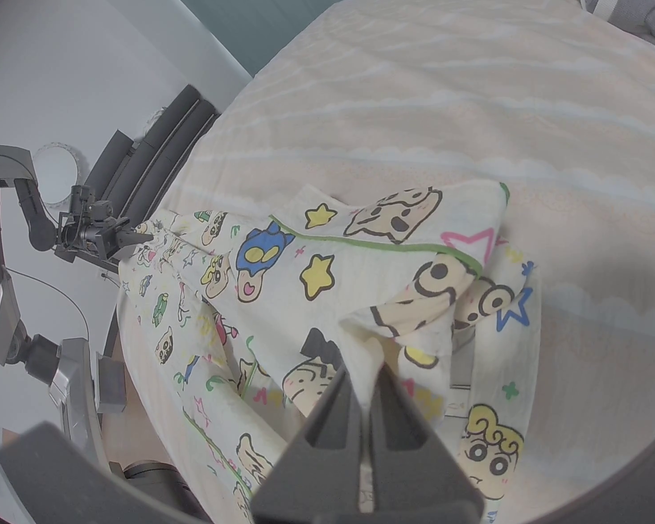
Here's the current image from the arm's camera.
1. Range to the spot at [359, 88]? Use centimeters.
Around 23.6 cm.
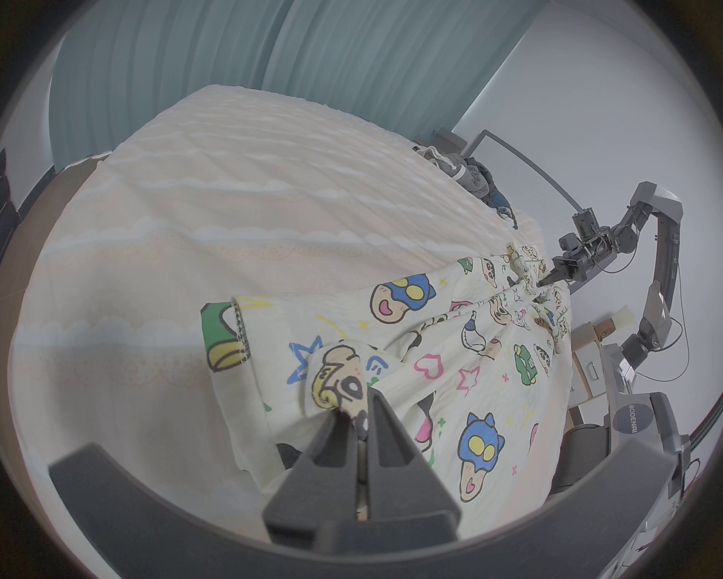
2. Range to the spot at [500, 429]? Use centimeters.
Around 10.4 cm.
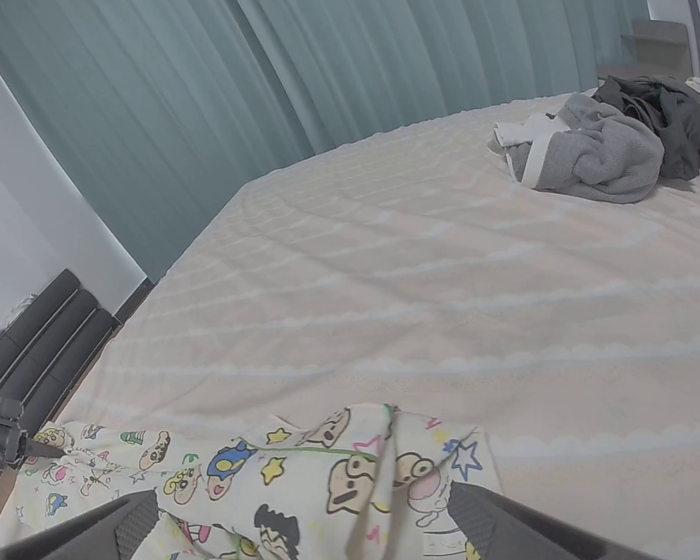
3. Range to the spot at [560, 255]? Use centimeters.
Around 32.3 cm.
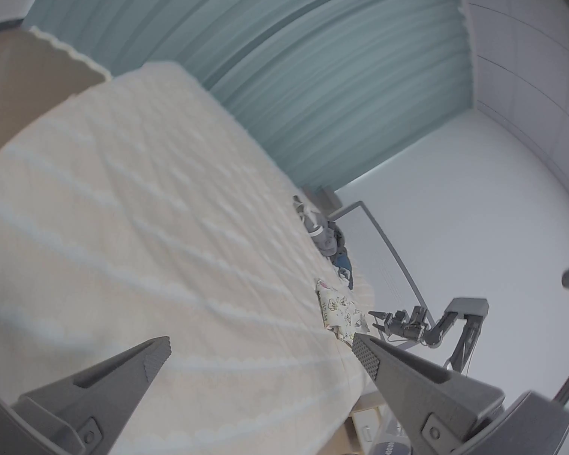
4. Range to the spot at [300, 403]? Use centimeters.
Around 24.7 cm.
